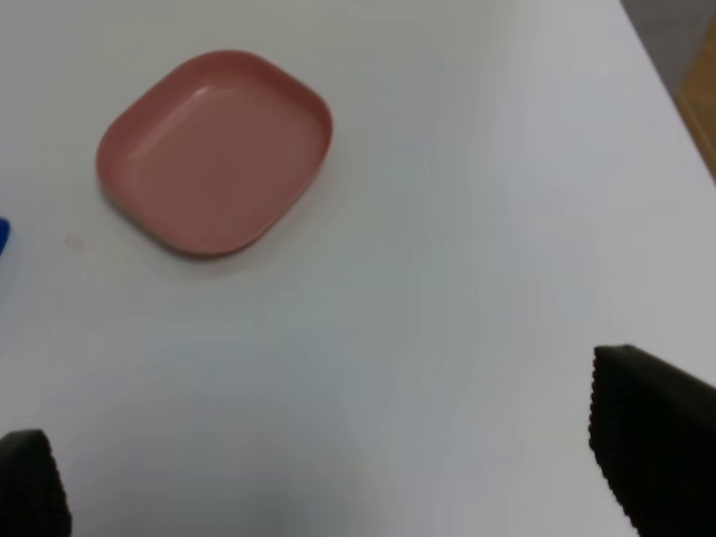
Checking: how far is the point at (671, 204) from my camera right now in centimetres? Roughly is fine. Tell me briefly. Its depth is about 40cm.
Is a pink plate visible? Yes
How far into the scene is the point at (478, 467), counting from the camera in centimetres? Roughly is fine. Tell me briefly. It's roughly 33cm from the lens.
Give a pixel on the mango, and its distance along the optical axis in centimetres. I can't see the mango here.
